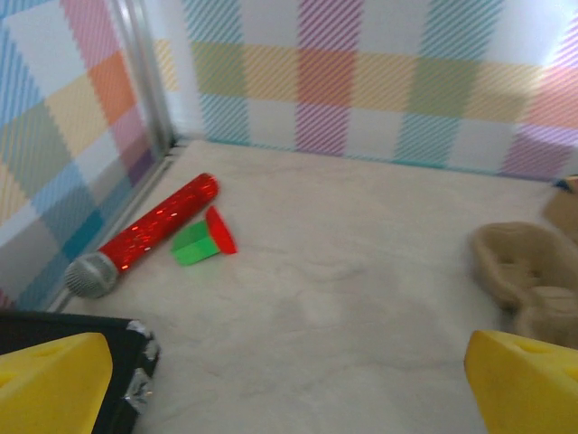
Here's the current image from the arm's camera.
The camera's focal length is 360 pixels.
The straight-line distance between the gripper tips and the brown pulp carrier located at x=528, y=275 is 42.7 cm.
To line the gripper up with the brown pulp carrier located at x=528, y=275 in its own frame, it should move 28.6 cm right and 16.7 cm down.
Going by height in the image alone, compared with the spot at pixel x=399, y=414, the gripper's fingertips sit higher.
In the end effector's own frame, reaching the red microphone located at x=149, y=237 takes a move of 16.5 cm left, 14.0 cm down and 31.4 cm forward.
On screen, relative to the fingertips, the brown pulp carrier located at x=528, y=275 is higher.
